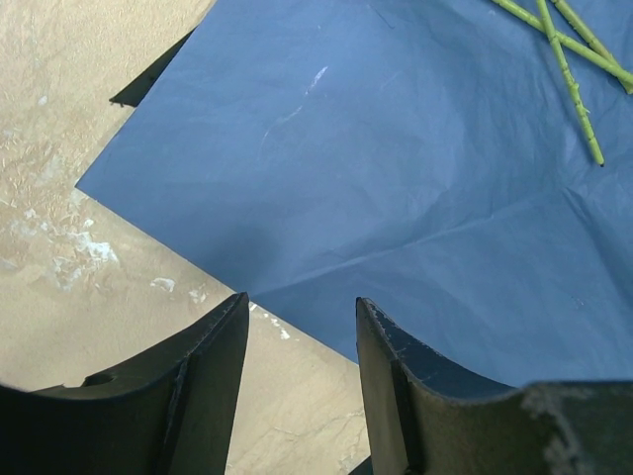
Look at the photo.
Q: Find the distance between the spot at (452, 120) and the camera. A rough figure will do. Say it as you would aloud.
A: Twenty-four centimetres
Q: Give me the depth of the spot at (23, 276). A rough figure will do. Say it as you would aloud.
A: Twenty-three centimetres
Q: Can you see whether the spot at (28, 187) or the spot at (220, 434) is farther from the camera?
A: The spot at (28, 187)
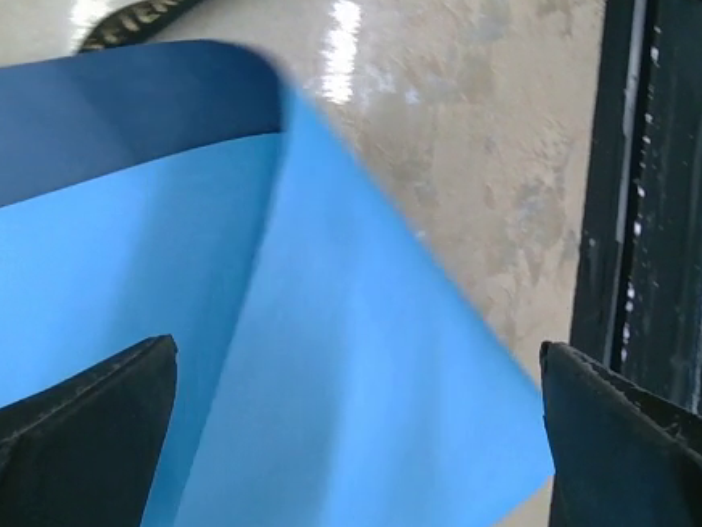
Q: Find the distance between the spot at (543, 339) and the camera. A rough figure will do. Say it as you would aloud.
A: Thirty-seven centimetres
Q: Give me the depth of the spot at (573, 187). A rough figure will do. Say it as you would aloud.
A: Thirty-eight centimetres
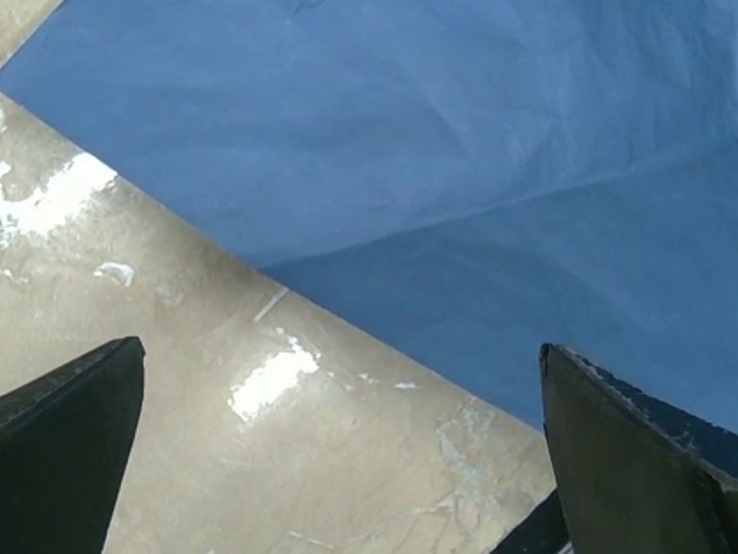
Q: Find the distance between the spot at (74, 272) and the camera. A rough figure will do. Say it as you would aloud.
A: Twenty-seven centimetres
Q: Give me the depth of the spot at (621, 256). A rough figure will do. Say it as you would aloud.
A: Twenty-eight centimetres
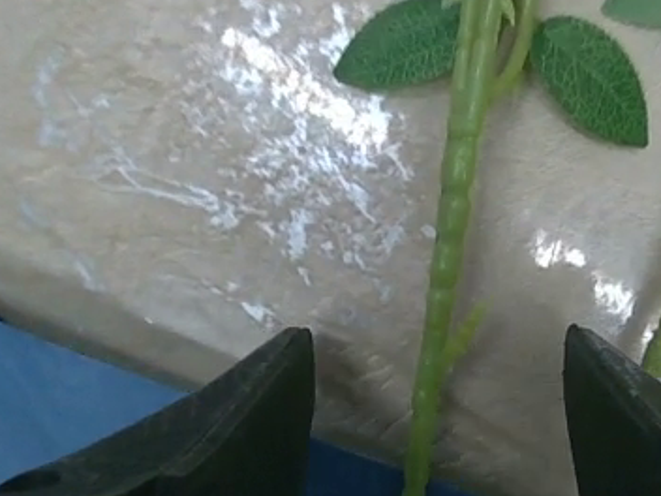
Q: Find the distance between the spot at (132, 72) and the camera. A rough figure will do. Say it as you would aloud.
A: Seventeen centimetres
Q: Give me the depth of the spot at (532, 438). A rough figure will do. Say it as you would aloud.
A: Fifteen centimetres
